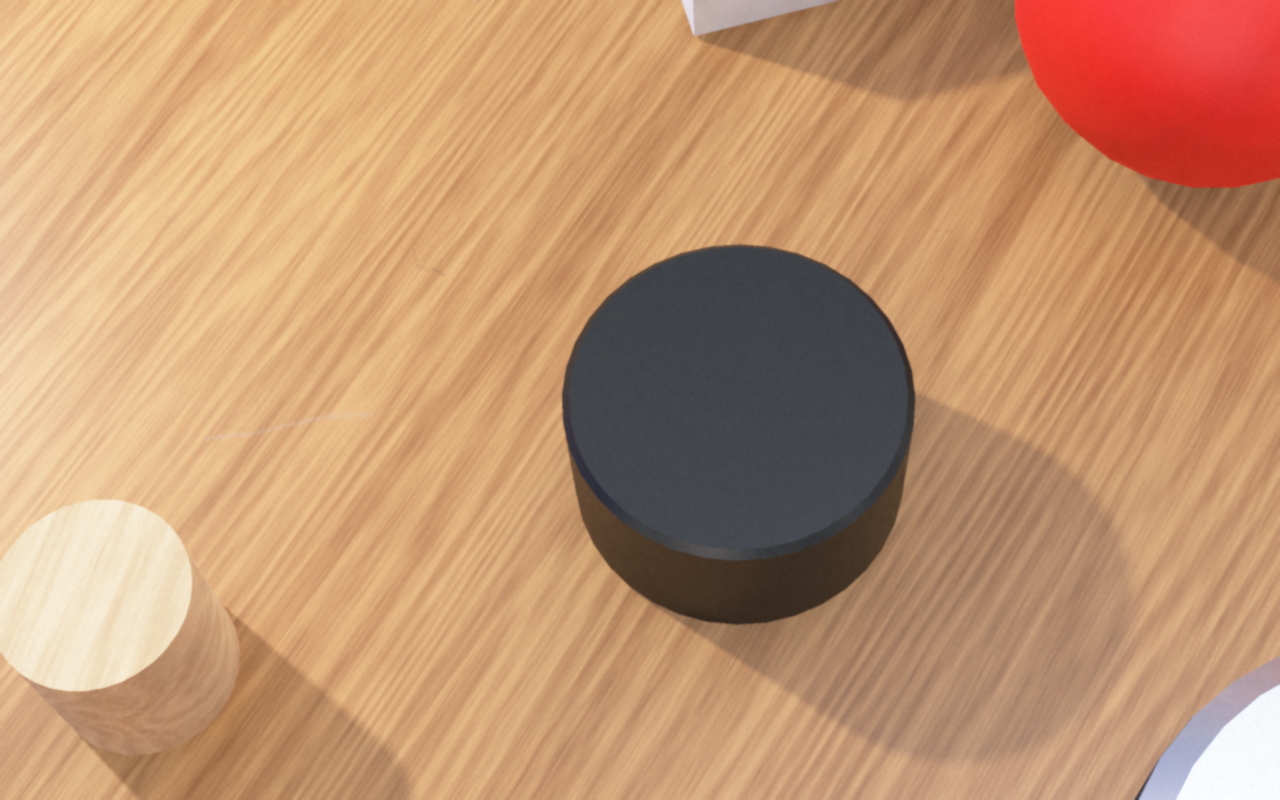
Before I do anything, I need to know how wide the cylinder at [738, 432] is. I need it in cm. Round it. 5
